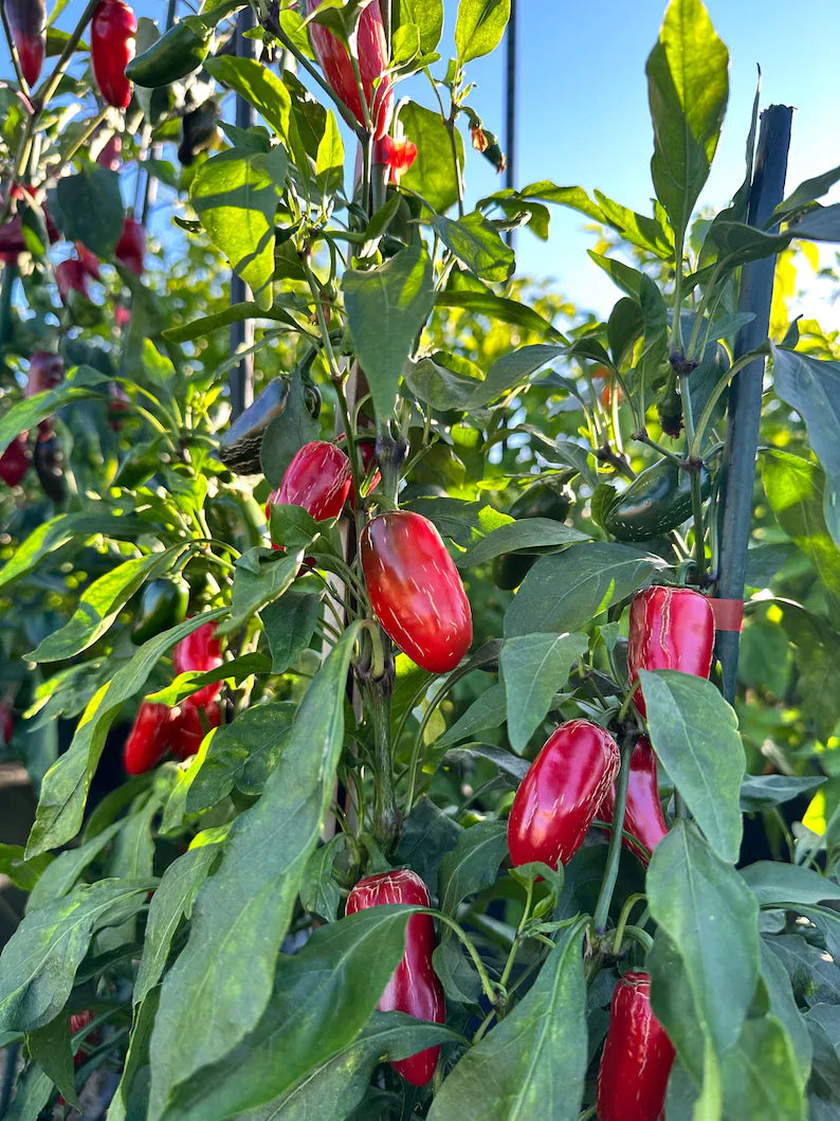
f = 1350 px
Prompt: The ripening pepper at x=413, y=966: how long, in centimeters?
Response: 8.4

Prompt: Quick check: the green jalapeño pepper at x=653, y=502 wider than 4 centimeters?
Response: No

